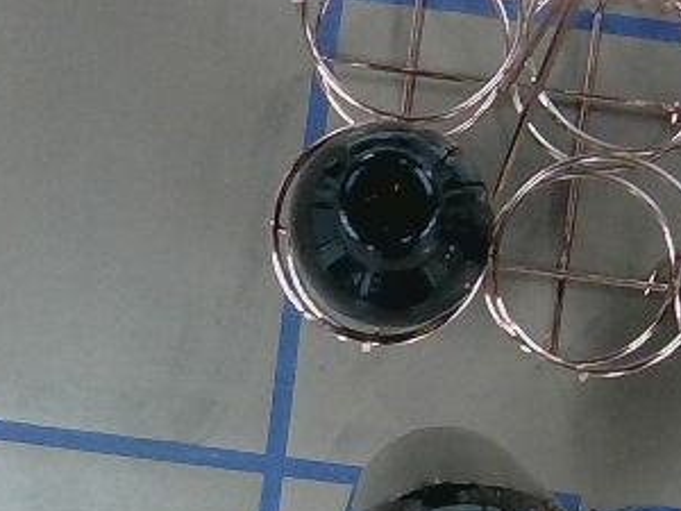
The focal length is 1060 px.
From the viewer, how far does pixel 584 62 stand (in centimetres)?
52.4

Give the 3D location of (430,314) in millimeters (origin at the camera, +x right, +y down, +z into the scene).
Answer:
(30, 20, 357)

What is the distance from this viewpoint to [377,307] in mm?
358

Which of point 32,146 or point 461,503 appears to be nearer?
point 461,503

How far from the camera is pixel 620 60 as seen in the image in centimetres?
52.4

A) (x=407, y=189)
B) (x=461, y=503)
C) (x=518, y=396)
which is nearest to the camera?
(x=461, y=503)

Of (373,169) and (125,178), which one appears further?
(125,178)

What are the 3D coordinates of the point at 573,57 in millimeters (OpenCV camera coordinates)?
(115, -97, 525)

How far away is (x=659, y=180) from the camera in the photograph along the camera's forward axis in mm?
519

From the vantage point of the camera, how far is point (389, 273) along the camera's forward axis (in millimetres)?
353

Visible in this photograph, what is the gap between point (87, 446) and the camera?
52.9 centimetres

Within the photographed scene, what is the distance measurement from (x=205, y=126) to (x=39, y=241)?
0.328 ft

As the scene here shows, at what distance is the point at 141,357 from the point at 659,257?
0.857ft

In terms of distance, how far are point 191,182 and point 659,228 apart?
232 mm

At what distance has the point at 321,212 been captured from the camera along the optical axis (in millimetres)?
361

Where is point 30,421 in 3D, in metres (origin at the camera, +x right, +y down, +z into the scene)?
(-0.154, 0.083, 0.531)

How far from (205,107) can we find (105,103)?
1.93 inches

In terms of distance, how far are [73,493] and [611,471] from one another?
10.59 inches

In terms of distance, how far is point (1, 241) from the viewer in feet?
1.764

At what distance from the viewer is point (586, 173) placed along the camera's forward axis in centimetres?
51.3

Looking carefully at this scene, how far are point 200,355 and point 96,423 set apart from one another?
0.204 feet

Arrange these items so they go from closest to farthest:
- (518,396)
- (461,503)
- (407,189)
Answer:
(461,503)
(407,189)
(518,396)

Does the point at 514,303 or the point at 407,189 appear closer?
the point at 407,189
